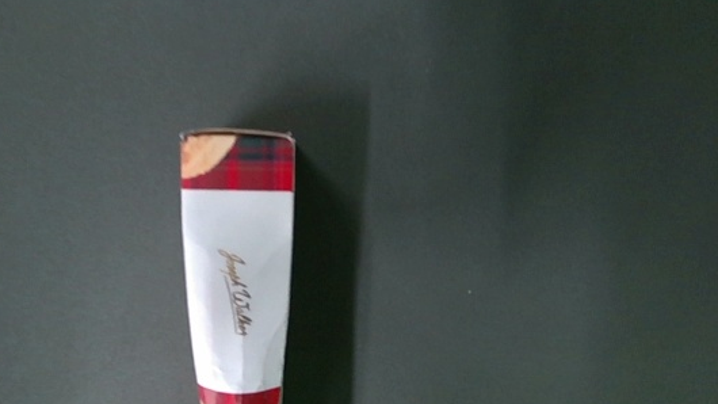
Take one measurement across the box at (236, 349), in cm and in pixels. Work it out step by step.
Physical size ≈ 3.4 cm
Edges: (193, 349), (285, 349)
Size in pixels = 285 − 193 = 92 px
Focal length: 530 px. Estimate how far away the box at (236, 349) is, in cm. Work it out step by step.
Distance = focal length × physical size / size in pixels = 530 × 3.4 / 92 = 19.6 cm
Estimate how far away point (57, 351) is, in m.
0.278
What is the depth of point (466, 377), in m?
0.277
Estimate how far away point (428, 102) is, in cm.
25.3
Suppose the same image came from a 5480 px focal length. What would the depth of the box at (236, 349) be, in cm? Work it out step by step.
Distance = focal length × physical size / size in pixels = 5480 × 3.4 / 92 = 202.5 cm
